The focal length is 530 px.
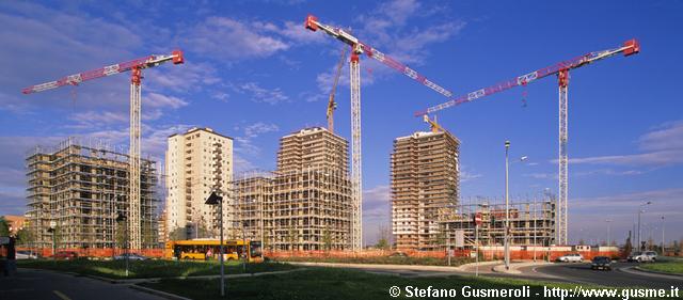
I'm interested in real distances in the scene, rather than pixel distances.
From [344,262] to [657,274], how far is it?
3264 cm

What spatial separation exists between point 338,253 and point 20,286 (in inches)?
2116

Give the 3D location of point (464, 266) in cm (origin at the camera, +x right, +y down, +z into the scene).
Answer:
(1180, 1113, 5038)

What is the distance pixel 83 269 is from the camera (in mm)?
40656

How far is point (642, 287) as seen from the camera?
26000 mm

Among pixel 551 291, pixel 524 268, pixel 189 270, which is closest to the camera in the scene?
pixel 551 291

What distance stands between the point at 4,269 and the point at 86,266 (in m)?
8.25

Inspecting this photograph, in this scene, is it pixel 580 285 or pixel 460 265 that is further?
pixel 460 265

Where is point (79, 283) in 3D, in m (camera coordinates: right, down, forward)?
(-14.85, 7.56, 29.84)

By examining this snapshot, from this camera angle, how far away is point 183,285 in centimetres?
2520

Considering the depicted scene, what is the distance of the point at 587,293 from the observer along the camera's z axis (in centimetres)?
2055

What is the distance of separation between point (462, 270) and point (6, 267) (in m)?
34.2

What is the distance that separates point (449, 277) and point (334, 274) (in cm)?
666

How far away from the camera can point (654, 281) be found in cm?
3203

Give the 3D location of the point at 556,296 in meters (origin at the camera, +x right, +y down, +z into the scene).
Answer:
(7.92, 5.38, 19.38)

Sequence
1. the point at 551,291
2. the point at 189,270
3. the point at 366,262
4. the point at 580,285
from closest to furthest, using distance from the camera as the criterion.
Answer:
the point at 551,291 → the point at 580,285 → the point at 189,270 → the point at 366,262

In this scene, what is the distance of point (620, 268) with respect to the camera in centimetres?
5159

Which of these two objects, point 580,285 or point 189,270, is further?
point 189,270

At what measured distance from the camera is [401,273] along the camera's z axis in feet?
127

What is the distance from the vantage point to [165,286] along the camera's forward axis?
25.2 m

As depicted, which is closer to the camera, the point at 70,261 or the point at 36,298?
the point at 36,298

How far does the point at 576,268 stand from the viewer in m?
51.3

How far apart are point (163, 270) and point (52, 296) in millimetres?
13330
